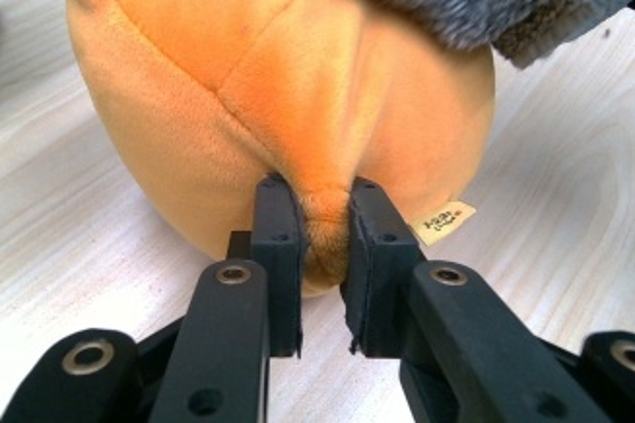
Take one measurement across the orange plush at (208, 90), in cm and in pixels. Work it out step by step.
Physical size ≈ 11.4 cm
Edges: (70, 31), (457, 197)
Apparent size = √((457 − 70)² + (197 − 31)²) = 421 px
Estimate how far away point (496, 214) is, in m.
0.188
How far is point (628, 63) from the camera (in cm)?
26.7
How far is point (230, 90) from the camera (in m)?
0.104
